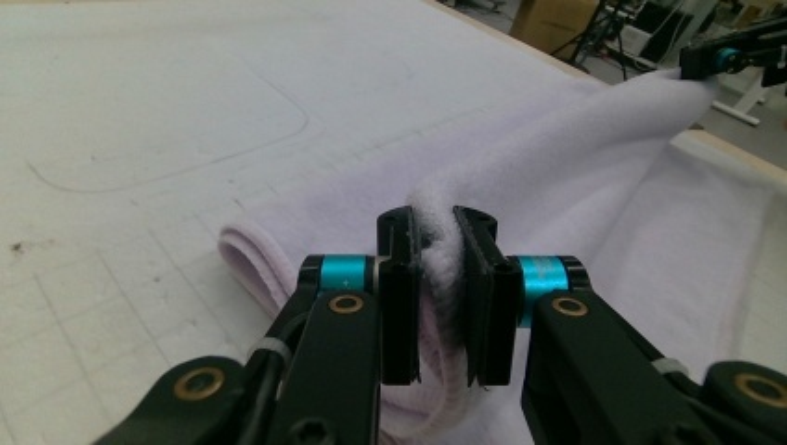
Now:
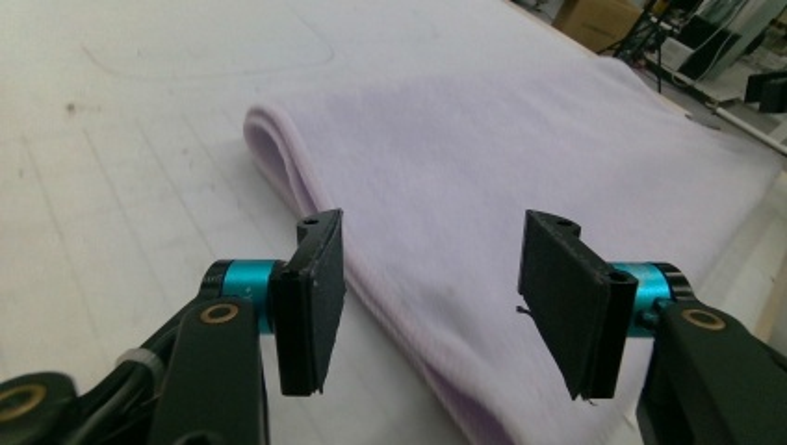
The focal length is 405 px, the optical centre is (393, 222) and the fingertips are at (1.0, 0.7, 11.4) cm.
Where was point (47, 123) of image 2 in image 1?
out of view
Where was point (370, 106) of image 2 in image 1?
[354, 199]
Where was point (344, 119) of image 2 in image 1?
[329, 223]
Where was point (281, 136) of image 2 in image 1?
[264, 259]
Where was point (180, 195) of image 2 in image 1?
[157, 342]
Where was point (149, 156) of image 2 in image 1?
[116, 296]
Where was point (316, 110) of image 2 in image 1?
[298, 222]
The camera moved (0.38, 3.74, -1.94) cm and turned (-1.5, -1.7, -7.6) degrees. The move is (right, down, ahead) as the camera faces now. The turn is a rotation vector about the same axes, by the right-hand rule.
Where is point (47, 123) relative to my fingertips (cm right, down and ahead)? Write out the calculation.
Match in image 1: out of view, so can't triangulate
Depth ≈ 16.5 cm
Right of the camera ≈ -14.3 cm
Down from the camera ≈ -4.1 cm
Offset = (right, down, depth) - fingertips = (-14.3, -4.1, 16.5) - (1.0, 0.7, 11.4) = (-15.3, -4.8, 5.1) cm
Between the fingers? no
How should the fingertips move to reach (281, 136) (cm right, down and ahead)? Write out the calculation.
Match in image 1: (264, 259)
Lens distortion: small
Corrected for the turn = (264, 259) rotated by (1.5, 1.7, 7.6) degrees = (274, 232)
Shift in y = 232 - 136 = 96 px
Pixels from centre = 232 - 222 = 10 px
Depth = (focal length * move down - pixels from centre * move ahead) / shift = (405 * 3.74 - 10 * (-1.94)) / 96 = (1514.7 - (-19.4)) / 96 = 1534.1 / 96 = 16.0 cm
Right of the camera = (x - centre x) * depth / focal length = (281 - 393) * 16.0 / 405 = -4.4 cm
Down from the camera = (y - centre y) * depth / focal length = (136 - 222) * 16.0 / 405 = -3.4 cm
Offset = (right, down, depth) - fingertips = (-4.4, -3.4, 16.0) - (1.0, 0.7, 11.4) = (-5.4, -4.1, 4.6) cm
Between the fingers? no
